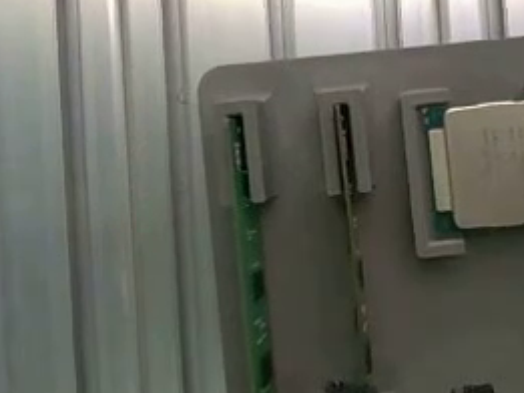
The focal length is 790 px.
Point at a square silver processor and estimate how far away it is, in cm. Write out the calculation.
Pixel: (500, 143)
Edges: (496, 102), (510, 225)
Size in the image = √((510 − 496)² + (225 − 102)²) = 124 px
True size ≈ 4.3 cm
Distance = focal length × true size ÷ size in the image = 790 × 4.3 ÷ 124 = 27.4 cm
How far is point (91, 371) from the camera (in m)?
0.292
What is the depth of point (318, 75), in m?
0.290
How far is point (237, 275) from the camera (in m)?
0.289
